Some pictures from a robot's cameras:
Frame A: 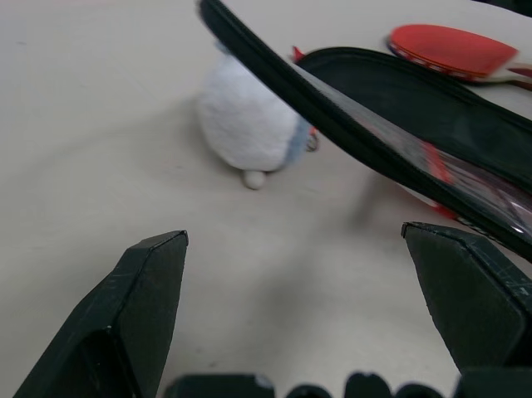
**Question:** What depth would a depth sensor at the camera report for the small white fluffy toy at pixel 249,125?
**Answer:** 182 millimetres

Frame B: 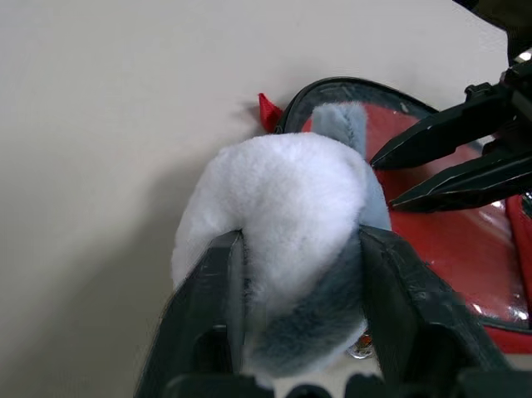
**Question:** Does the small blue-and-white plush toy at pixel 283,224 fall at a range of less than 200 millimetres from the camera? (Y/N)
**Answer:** Y

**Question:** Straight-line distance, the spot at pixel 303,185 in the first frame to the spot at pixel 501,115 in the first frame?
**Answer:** 227 millimetres

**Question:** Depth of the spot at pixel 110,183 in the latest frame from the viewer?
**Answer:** 136 millimetres

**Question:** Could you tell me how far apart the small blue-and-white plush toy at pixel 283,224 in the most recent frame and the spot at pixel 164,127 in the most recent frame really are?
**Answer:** 102 millimetres

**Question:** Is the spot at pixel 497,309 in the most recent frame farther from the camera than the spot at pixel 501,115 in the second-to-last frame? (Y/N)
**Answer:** N

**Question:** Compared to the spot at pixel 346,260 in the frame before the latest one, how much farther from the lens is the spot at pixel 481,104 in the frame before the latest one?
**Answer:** 136 millimetres

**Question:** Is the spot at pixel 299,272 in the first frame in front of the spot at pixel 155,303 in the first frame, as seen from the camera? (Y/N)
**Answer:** N

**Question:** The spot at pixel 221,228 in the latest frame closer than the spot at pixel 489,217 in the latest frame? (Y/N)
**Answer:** Y

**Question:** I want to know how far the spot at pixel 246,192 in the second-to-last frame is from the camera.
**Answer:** 209 millimetres

